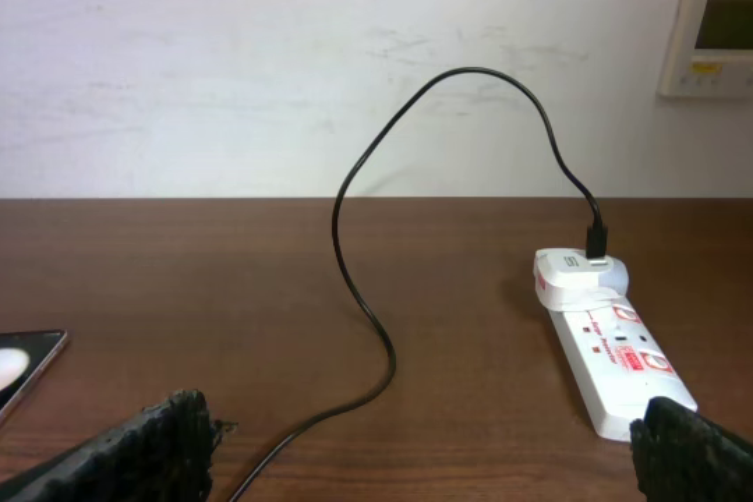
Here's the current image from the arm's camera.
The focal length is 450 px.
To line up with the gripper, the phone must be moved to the right in this image.
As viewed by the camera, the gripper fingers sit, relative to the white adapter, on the left.
